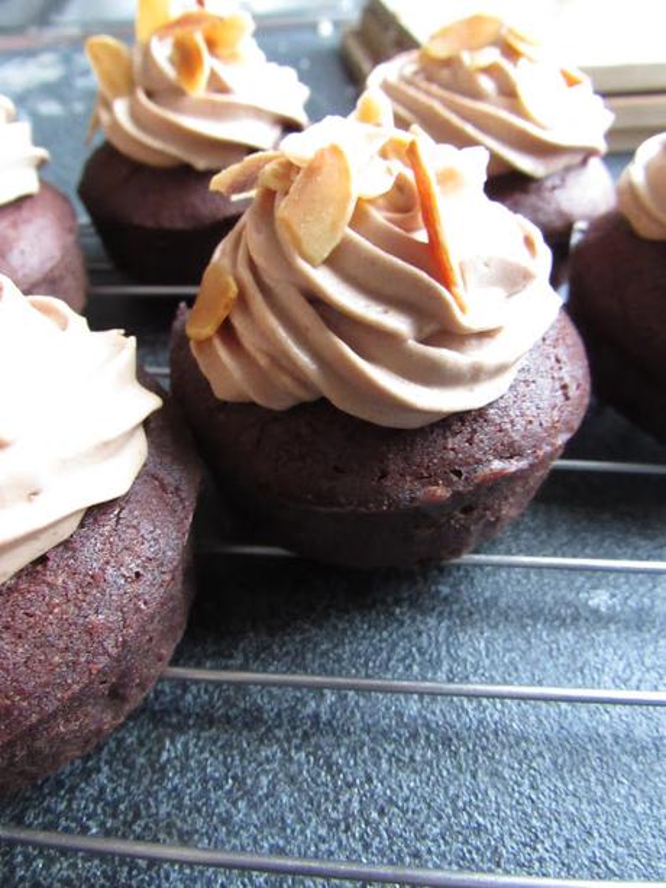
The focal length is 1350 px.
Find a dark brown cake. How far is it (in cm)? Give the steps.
Position in the image: (388, 467)
Opposite edges: (217, 475), (562, 446)
Size in the image = sqrt((562 - 217)**2 + (475 - 446)**2) = 346 px
Actual size ~ 5.8 cm
Distance = focal length * actual size / size in the image = 1350 * 5.8 / 346 = 22.6 cm
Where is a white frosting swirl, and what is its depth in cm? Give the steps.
Position in the image: (382, 297)
Opposite edges: (191, 344), (548, 265)
Size in the image = sqrt((548 - 191)**2 + (344 - 265)**2) = 366 px
Actual size ~ 5.9 cm
Distance = focal length * actual size / size in the image = 1350 * 5.9 / 366 = 21.8 cm
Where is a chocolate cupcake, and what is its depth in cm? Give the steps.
Position in the image: (377, 348)
Opposite edges: (359, 105), (407, 561)
Size in the image = sqrt((407 - 359)**2 + (561 - 105)**2) = 459 px
Actual size ~ 7.5 cm
Distance = focal length * actual size / size in the image = 1350 * 7.5 / 459 = 22.1 cm
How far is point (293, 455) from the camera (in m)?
0.225
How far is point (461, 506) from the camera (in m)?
0.230
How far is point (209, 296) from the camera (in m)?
0.226
